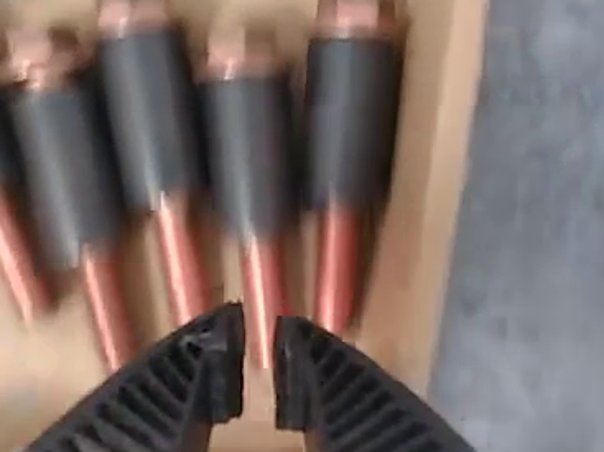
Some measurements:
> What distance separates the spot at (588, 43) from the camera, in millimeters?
166
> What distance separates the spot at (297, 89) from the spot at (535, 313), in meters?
0.074
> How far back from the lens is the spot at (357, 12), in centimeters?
15.1
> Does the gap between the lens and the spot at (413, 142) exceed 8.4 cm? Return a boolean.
True
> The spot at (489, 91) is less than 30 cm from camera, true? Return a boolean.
True
